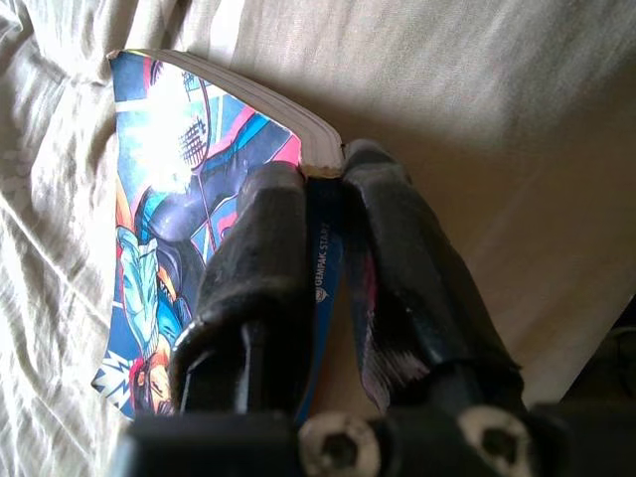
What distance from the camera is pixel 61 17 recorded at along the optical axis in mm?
240

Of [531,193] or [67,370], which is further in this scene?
[67,370]

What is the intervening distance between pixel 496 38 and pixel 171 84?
5.05 inches

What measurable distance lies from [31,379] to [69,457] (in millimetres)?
64

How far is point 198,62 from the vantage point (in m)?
0.161

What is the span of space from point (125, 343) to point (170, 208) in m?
0.115

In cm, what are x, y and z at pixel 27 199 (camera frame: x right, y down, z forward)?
(-20.9, -2.6, 28.8)

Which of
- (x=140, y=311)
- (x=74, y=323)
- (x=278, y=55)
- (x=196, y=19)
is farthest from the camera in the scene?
(x=74, y=323)

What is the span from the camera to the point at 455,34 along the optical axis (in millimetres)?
106

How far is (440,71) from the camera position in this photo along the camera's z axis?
112 mm

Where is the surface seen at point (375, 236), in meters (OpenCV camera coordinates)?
(0.010, 0.000, 0.066)

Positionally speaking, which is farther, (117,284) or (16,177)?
(16,177)

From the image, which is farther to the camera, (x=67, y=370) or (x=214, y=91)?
(x=67, y=370)

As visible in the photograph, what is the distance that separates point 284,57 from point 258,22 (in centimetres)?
1.6

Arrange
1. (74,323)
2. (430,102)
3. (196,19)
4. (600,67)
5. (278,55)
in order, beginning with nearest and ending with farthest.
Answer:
(600,67)
(430,102)
(278,55)
(196,19)
(74,323)

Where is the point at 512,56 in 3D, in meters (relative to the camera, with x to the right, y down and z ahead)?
(0.052, -0.046, 0.101)

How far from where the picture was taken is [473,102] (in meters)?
0.110

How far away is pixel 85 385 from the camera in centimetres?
29.2

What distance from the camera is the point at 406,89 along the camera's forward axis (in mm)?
118

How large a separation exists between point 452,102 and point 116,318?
0.761ft

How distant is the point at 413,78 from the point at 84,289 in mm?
257

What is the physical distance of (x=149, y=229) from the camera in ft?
0.655

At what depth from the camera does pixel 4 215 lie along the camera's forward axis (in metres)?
0.291
